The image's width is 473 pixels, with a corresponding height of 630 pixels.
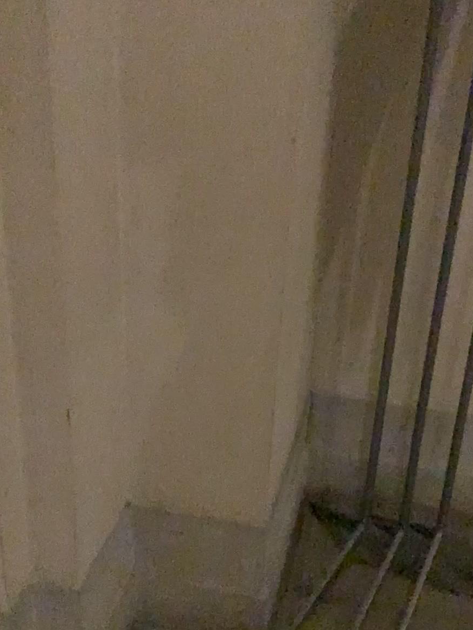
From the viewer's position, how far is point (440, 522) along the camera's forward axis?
2074 mm

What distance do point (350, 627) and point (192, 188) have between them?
43.1 inches

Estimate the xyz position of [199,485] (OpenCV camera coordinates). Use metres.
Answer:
(-0.07, 0.35, 1.74)

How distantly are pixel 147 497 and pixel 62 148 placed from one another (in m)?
0.75

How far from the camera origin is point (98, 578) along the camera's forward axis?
1708 mm

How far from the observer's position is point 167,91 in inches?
56.2

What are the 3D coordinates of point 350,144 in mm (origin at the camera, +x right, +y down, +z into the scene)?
(263, -393, 1996)

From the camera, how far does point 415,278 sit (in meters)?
2.08

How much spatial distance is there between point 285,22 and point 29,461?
31.7 inches

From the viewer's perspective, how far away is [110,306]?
1.57 m

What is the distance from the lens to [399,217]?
204 centimetres

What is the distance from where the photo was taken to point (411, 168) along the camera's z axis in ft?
6.47

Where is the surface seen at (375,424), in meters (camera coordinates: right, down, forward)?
(0.35, 0.27, 2.13)

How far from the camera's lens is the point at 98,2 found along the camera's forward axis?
133cm

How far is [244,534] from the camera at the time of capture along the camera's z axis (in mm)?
1793

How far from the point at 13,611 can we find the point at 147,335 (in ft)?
1.83
